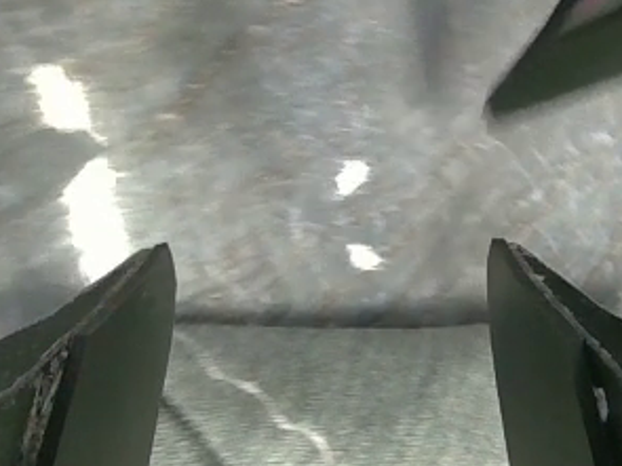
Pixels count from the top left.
lens-to-spot at pixel (599, 264) distance = 34.6 cm
distance camera to the spot at pixel (553, 32) = 23.2 cm
closest between the spot at pixel (551, 325) and the spot at pixel (332, 49) = the spot at pixel (551, 325)
distance to the spot at pixel (477, 245) minus distance to the spot at pixel (224, 81) = 7.0 cm
camera depth of the spot at pixel (437, 108) = 27.8 cm
